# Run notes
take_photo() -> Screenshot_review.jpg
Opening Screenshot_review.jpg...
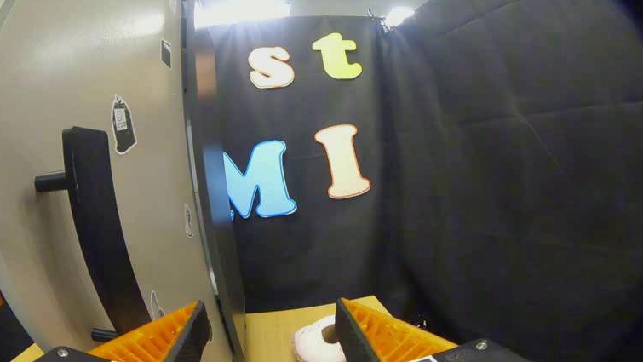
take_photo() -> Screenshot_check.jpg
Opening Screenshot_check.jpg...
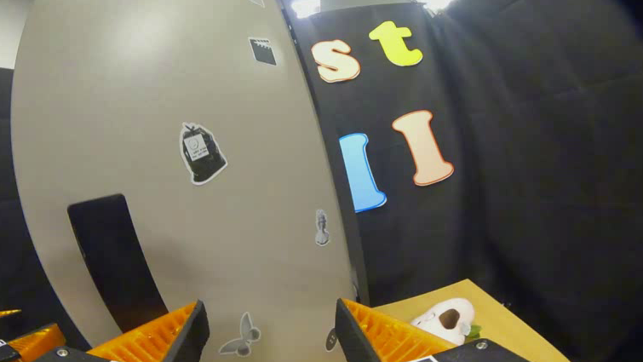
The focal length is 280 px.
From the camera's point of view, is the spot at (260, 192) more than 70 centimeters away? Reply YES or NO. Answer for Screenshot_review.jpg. YES
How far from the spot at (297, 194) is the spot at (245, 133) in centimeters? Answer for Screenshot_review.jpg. 34.2 centimeters
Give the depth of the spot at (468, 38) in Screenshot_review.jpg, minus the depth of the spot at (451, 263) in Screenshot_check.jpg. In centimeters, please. -21.1 centimeters
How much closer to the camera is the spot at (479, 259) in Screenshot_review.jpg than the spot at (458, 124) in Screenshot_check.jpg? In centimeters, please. 25.1 centimeters
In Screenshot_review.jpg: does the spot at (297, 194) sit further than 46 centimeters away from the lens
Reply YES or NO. YES
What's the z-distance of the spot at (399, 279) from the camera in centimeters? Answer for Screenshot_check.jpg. 94.7 centimeters
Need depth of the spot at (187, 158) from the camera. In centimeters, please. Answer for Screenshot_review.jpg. 38.2 centimeters
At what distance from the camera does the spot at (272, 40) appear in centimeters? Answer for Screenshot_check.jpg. 33.8 centimeters
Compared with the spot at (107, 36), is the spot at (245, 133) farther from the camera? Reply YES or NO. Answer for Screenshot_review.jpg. YES
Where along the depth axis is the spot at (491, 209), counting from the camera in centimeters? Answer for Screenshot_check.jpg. 90.6 centimeters
